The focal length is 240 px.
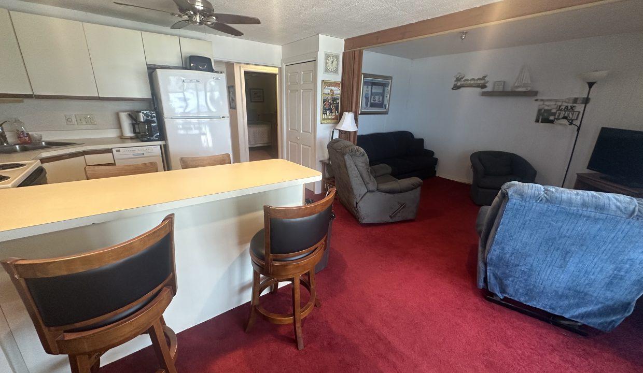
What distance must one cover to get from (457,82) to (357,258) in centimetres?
415

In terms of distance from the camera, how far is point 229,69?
500 centimetres

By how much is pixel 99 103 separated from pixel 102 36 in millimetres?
824

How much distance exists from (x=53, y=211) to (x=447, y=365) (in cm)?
213

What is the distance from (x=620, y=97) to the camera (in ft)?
10.4

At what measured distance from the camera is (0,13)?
2229 millimetres

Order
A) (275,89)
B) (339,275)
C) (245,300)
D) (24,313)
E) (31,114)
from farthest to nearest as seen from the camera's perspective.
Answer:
(275,89) > (31,114) > (339,275) > (245,300) > (24,313)

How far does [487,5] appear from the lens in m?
2.18

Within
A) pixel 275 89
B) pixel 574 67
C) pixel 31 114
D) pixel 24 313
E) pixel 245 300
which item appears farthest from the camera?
pixel 275 89

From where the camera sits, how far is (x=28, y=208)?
100cm

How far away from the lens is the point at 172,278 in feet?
3.39

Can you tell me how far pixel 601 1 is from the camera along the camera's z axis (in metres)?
1.73

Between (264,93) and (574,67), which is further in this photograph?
(264,93)

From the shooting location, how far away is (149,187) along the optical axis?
128 cm

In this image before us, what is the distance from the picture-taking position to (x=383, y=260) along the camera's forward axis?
2393 mm

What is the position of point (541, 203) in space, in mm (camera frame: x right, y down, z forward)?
(1377, 105, 1513)

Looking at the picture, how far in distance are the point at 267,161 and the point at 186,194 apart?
80 cm

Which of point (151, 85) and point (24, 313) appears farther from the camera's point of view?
point (151, 85)

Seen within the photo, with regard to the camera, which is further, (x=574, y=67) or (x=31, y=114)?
(x=574, y=67)

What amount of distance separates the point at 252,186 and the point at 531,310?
7.56ft

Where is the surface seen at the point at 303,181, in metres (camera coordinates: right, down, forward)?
(-0.12, -0.04, 1.56)

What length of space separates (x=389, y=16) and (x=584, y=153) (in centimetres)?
350

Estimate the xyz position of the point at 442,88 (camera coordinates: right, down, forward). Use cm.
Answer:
(242, -197, 486)
